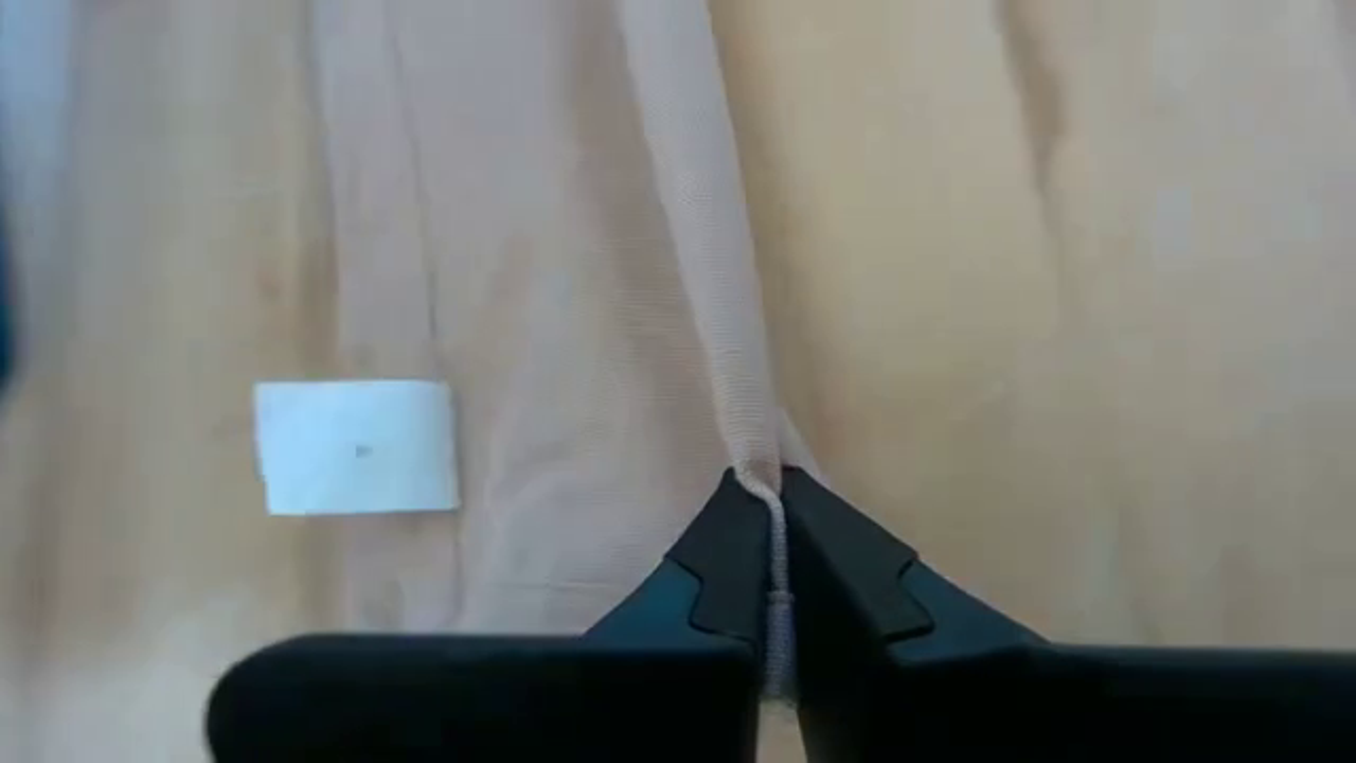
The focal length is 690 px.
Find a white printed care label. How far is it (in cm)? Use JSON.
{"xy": [354, 437], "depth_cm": 15.9}
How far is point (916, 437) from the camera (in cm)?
11.6
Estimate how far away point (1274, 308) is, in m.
0.100
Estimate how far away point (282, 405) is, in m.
0.169
